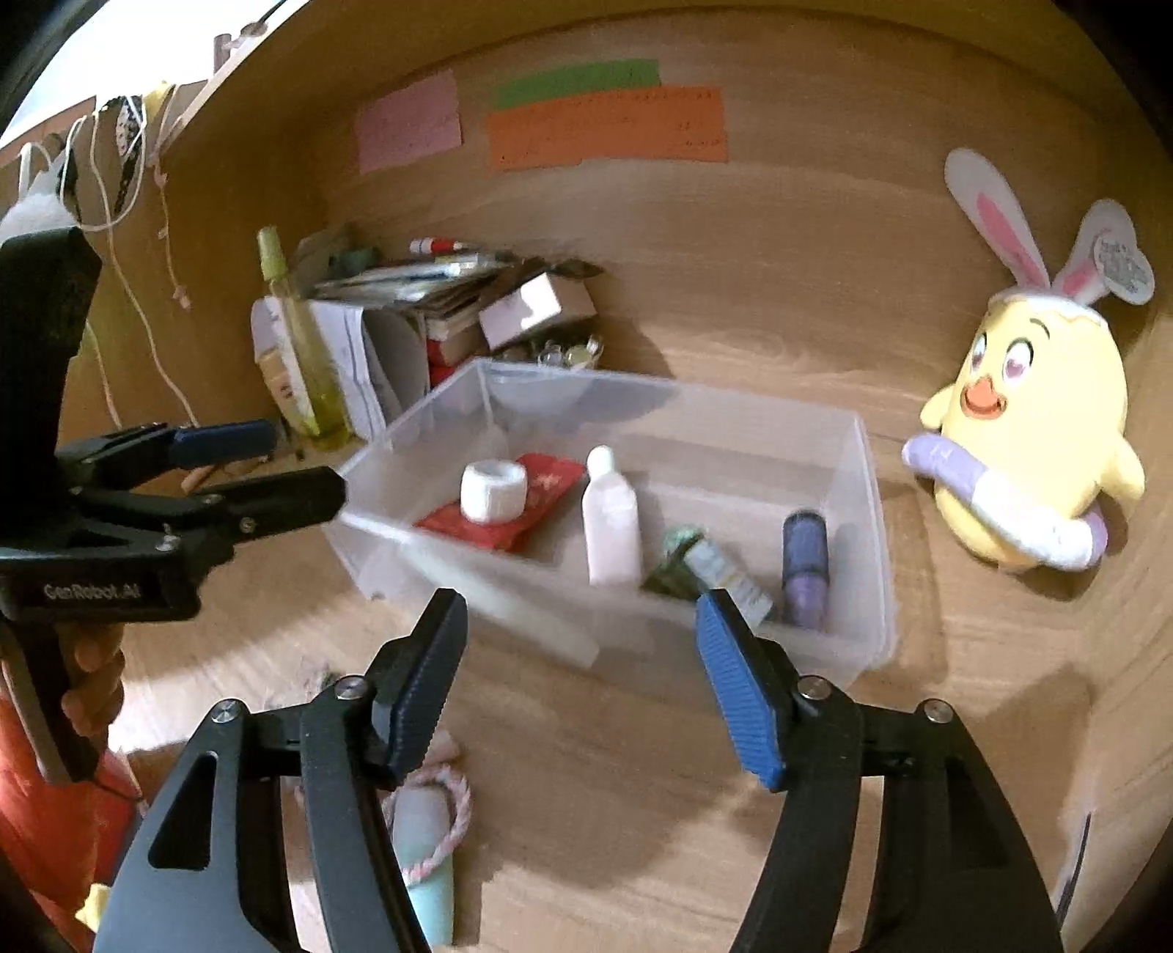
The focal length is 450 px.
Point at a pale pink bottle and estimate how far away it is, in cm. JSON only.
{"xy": [609, 520], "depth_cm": 25.8}
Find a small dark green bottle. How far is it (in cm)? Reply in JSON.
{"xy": [696, 568], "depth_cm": 17.9}
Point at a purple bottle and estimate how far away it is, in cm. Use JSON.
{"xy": [804, 568], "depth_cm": 20.6}
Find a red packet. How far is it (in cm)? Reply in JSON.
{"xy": [545, 491], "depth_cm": 28.9}
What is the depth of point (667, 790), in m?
0.154
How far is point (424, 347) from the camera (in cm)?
35.0
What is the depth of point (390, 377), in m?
0.334
